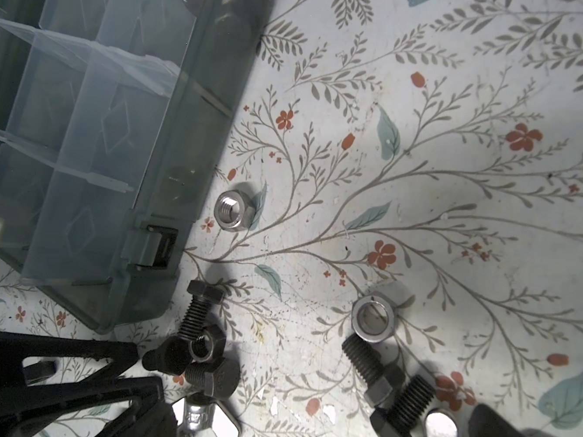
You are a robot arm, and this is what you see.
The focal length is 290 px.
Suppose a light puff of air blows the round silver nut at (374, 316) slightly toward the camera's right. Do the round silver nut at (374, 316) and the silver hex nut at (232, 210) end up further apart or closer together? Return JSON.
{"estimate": "further apart"}
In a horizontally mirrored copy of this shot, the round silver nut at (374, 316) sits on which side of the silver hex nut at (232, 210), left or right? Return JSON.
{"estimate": "left"}
